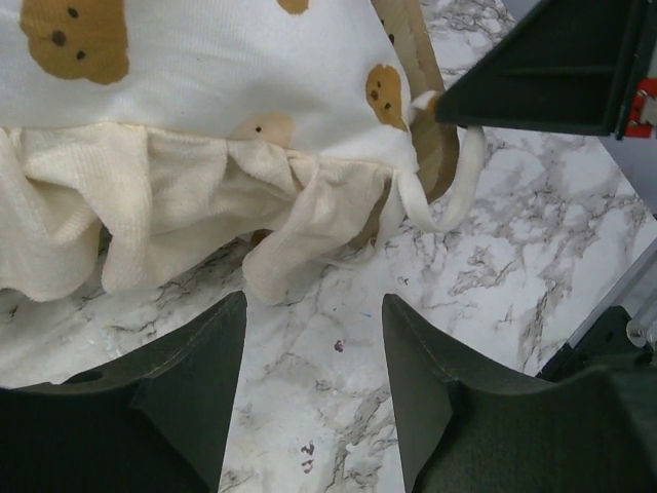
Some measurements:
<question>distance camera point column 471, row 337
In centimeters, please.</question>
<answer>37.2 centimeters</answer>
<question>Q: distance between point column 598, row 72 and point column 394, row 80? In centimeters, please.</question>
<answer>9.5 centimeters</answer>
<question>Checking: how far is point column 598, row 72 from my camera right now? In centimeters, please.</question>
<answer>15.3 centimeters</answer>
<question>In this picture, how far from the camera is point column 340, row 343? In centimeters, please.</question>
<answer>32.8 centimeters</answer>
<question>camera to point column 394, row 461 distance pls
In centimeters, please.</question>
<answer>31.7 centimeters</answer>
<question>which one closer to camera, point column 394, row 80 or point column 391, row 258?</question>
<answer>Point column 394, row 80</answer>
